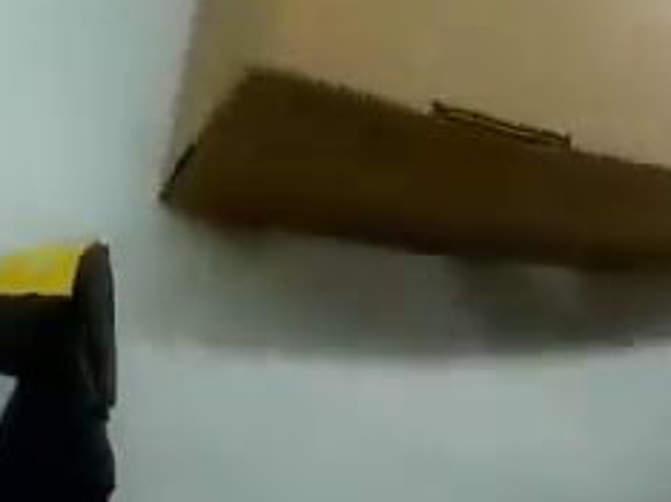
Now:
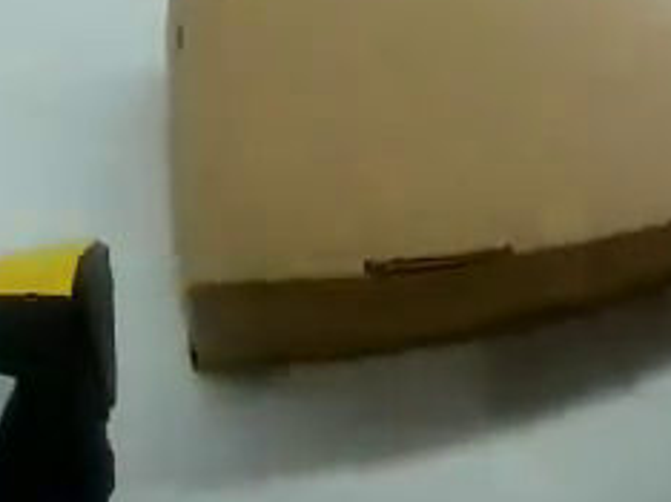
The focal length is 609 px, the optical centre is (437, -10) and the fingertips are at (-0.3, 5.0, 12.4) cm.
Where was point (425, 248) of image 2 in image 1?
[484, 108]
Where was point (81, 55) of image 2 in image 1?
out of view
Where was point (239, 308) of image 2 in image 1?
[274, 124]
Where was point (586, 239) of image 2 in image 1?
[629, 160]
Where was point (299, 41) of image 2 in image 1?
out of view
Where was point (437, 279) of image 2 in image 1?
[487, 151]
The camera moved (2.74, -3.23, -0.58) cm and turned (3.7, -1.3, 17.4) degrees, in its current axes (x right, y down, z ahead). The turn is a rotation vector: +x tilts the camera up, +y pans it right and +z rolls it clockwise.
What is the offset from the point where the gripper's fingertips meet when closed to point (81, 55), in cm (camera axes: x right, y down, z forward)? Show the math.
Match in image 1: out of view, so can't triangulate
Depth by eye ~ 25.3 cm
Right of the camera ~ -16.9 cm
Down from the camera ~ 3.1 cm
From the fingertips = (right, down, depth) - fingertips = (-16.9, 3.1, 25.3) - (-0.3, 5.0, 12.4) = (-16.6, -1.9, 12.9) cm
Would closing now pinch that exact spot? no
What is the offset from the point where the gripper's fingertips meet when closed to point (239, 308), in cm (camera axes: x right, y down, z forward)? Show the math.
Match in image 1: (274, 124)
Lens distortion: too large to triangulate
Depth by eye ~ 13.1 cm
Right of the camera ~ -4.9 cm
Down from the camera ~ 7.9 cm
From the fingertips = (right, down, depth) - fingertips = (-4.9, 7.9, 13.1) - (-0.3, 5.0, 12.4) = (-4.6, 2.9, 0.7) cm
Would closing now pinch that exact spot? no
